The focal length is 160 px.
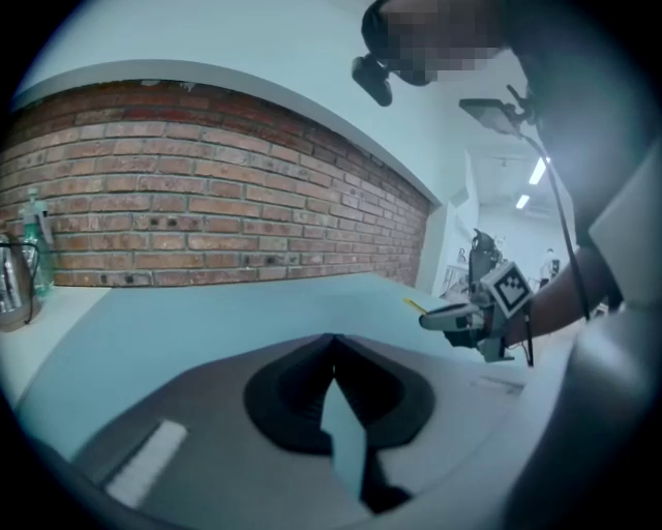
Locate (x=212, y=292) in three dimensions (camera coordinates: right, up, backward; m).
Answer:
(-0.370, -0.098, -0.417)

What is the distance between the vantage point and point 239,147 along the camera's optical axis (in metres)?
0.400

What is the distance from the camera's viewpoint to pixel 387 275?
1124 millimetres

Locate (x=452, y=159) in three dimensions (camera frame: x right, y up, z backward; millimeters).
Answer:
(1192, 997, -1154)

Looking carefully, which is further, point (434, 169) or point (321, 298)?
point (434, 169)

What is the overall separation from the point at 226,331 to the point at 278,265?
33.8 cm

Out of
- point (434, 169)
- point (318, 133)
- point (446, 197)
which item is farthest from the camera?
point (446, 197)

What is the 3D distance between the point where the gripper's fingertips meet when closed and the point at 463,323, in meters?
0.250

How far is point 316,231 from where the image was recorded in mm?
662

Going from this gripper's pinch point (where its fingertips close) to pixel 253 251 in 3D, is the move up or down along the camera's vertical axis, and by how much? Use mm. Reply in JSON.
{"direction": "up", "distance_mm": 89}

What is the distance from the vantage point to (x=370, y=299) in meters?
0.573

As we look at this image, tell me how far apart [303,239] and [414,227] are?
1.041 metres

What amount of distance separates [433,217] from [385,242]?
0.821m

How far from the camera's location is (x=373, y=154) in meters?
0.691

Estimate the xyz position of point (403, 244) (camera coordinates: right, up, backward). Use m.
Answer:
(0.578, 0.129, -1.181)

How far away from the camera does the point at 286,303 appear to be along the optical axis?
0.454m

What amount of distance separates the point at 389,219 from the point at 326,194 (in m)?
0.523

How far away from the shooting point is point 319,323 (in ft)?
1.264

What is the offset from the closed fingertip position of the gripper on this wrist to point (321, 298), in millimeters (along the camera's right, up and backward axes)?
(-42, -74, -413)

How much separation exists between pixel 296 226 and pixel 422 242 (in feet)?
4.420

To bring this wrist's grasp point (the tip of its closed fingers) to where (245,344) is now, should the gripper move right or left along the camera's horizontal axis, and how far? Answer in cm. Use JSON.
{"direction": "left", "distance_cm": 17.8}

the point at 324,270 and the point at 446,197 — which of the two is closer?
the point at 324,270

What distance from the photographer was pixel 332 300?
0.521m

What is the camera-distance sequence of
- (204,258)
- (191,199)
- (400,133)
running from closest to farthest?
(191,199), (204,258), (400,133)

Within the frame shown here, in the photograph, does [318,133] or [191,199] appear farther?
[318,133]

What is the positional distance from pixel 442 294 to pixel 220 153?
3.372m

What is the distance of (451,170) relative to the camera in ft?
3.857
